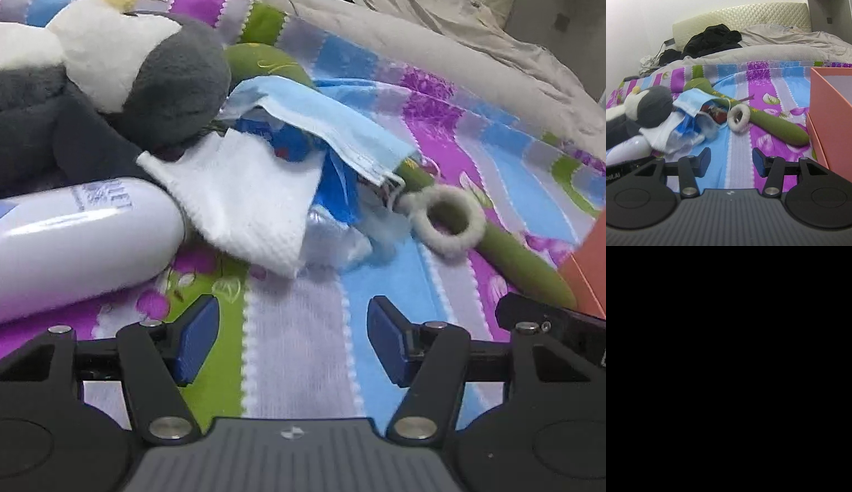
the depth at the white spray bottle at (7, 248)? (in centimeters) Reply in plain English. About 14.9 cm from the camera.
Work out how far the long green plush at (517, 254) is from the white spray bottle at (7, 248). (in centimeters) Reply in plain English. 34.5 cm
What's the range from the camera to the white cloth at (251, 204)? (in centimeters) Reply in plain English. Somewhere near 24.2 cm.
